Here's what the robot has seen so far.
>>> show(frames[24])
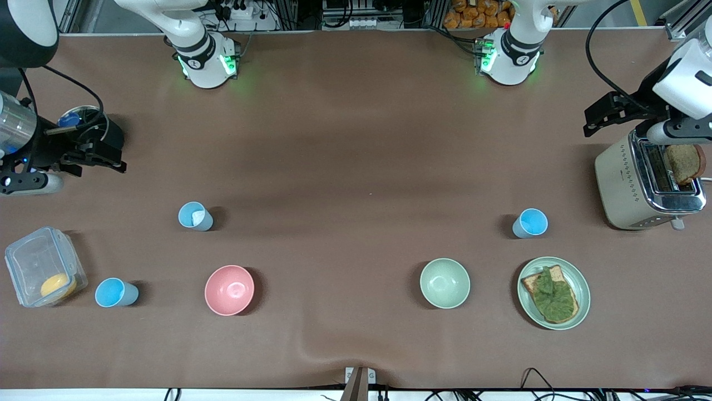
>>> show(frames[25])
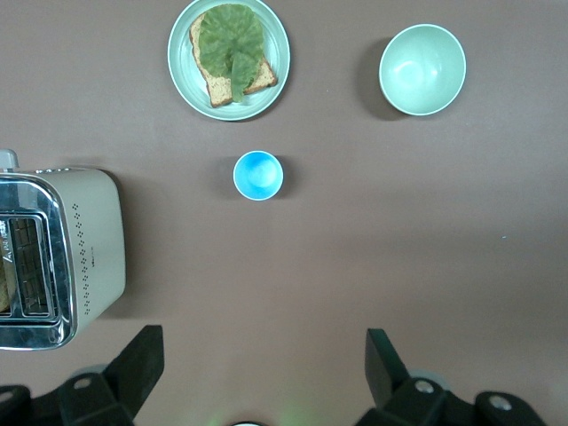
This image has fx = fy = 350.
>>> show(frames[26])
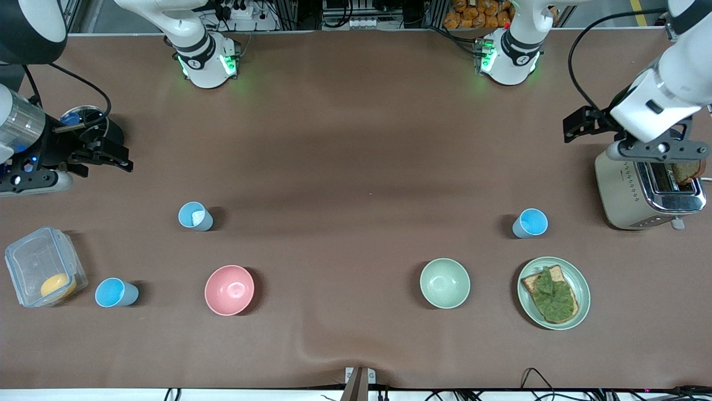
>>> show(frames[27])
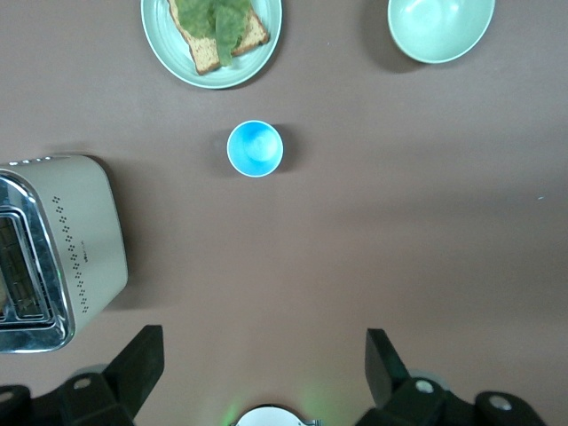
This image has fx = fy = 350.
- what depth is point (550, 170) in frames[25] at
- From the lens, point (550, 170) in frames[25] is about 615 mm away.
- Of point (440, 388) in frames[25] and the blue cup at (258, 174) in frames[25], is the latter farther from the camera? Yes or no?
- yes
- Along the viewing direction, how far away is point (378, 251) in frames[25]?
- Relative to the camera, point (378, 251) in frames[25] sits at a depth of 643 mm.
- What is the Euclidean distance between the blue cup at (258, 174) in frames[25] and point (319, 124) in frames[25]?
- The actual distance between the blue cup at (258, 174) in frames[25] and point (319, 124) in frames[25] is close to 136 mm.
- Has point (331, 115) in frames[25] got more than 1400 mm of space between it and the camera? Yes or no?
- no
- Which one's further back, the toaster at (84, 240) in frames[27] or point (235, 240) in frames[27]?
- Of the two, the toaster at (84, 240) in frames[27] and point (235, 240) in frames[27], the farther is point (235, 240) in frames[27].
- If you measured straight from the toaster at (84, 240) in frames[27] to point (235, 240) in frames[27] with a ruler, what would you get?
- Measured point to point, the toaster at (84, 240) in frames[27] and point (235, 240) in frames[27] are 228 mm apart.
